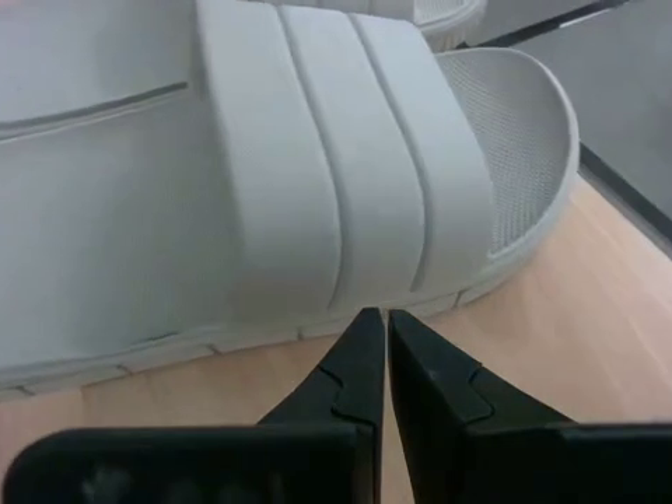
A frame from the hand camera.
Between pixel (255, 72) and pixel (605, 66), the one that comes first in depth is pixel (255, 72).
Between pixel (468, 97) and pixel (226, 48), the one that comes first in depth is pixel (226, 48).
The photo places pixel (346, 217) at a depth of 11.1 cm.
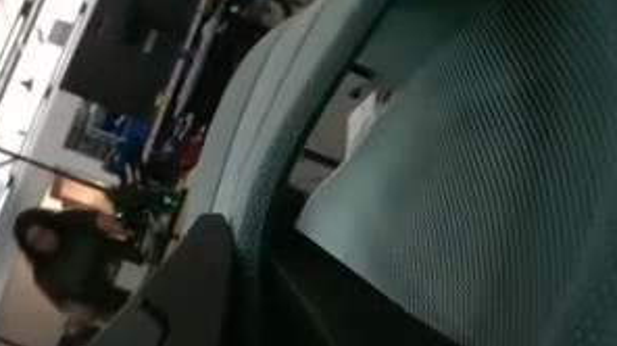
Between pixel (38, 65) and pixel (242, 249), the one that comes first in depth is pixel (242, 249).
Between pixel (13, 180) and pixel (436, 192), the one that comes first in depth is pixel (436, 192).
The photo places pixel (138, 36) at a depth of 287.6 cm.
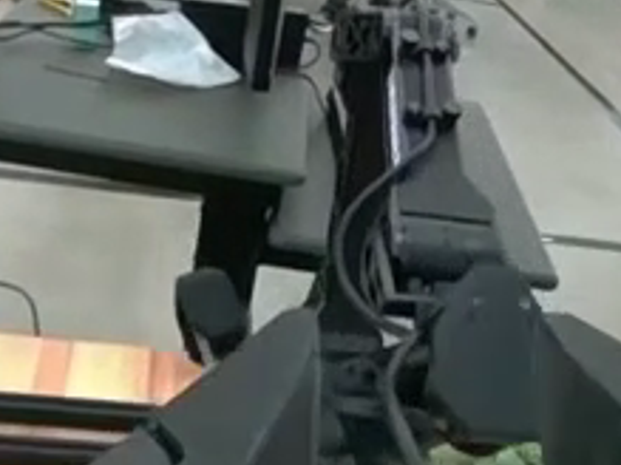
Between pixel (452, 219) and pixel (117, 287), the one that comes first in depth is pixel (452, 219).
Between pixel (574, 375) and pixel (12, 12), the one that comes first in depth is pixel (574, 375).
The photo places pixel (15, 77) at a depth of 113.1 cm.
